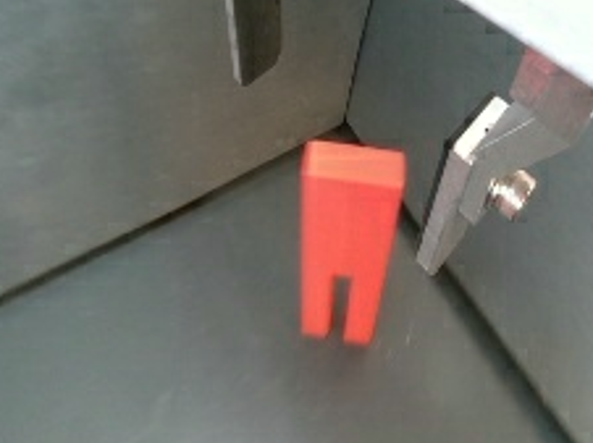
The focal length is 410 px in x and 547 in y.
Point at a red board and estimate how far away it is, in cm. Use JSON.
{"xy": [350, 195], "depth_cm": 16.7}
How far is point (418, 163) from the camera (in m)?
0.27
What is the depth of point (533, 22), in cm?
6.8
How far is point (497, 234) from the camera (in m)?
0.24
